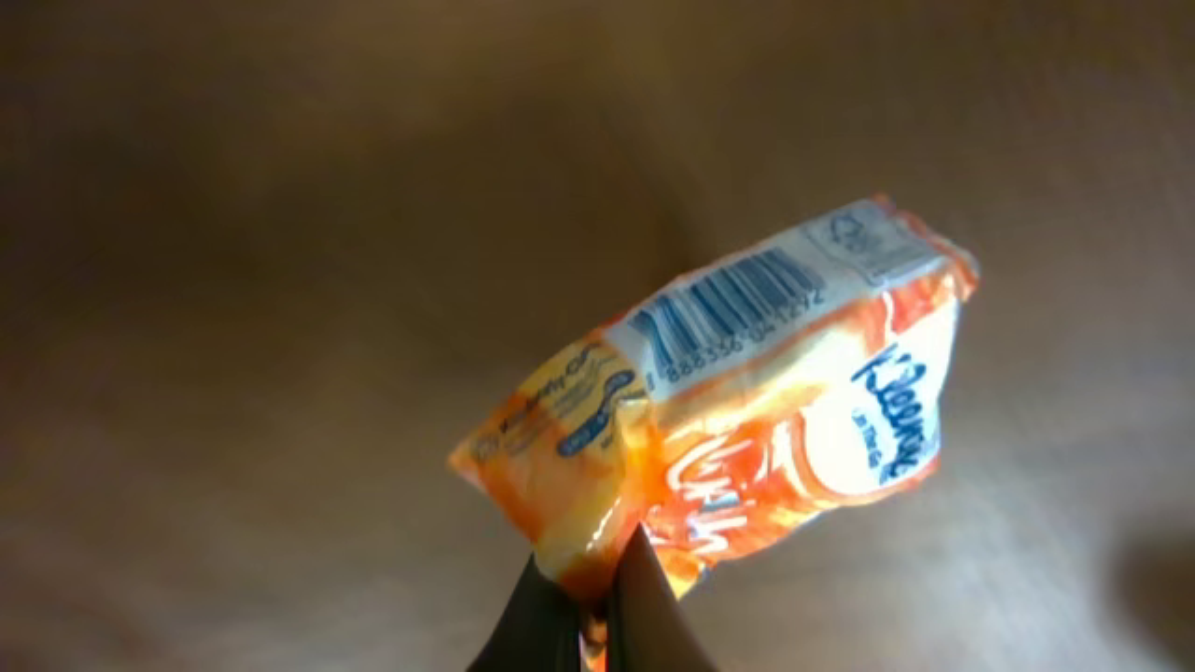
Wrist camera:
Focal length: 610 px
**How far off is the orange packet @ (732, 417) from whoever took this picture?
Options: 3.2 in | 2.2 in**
3.2 in

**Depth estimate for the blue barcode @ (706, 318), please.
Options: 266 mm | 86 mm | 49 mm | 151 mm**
86 mm

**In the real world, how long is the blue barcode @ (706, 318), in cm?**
2.6 cm

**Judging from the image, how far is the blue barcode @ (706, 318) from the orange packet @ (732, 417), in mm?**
14 mm

